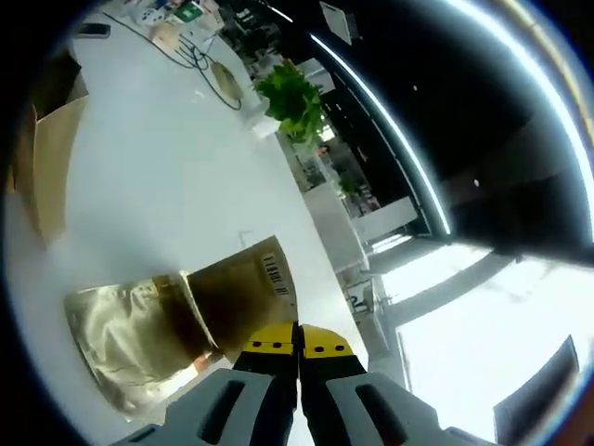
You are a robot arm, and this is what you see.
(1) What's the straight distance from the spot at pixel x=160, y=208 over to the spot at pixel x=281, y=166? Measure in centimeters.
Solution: 72.3 centimeters or so.
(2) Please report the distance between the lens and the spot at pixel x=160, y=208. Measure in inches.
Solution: Somewhere near 8.6 inches.
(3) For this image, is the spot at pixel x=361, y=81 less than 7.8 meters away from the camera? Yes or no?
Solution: yes
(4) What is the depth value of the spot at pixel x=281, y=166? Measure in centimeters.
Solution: About 88.6 centimeters.
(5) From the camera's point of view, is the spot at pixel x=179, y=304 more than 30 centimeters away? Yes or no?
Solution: no
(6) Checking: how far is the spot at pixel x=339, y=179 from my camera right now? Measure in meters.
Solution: About 4.043 meters.
